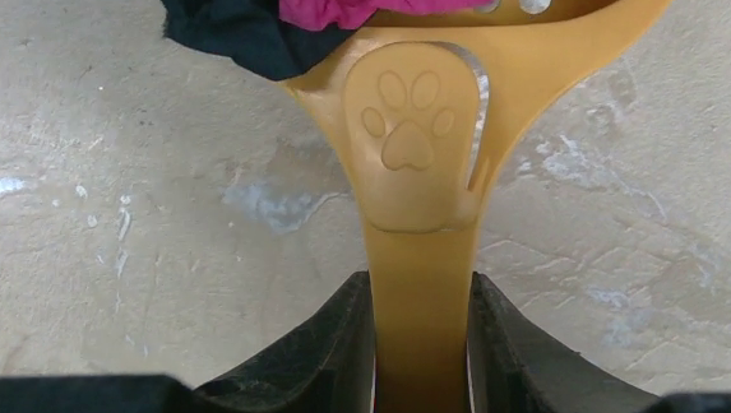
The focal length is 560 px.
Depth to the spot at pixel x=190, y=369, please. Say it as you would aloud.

sixteen centimetres

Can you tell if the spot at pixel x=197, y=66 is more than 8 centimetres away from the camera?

yes

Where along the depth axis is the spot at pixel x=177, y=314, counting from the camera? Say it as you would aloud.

sixteen centimetres

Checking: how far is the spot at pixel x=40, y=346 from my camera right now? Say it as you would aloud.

sixteen centimetres

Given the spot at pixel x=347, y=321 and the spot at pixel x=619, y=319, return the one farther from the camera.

the spot at pixel x=619, y=319

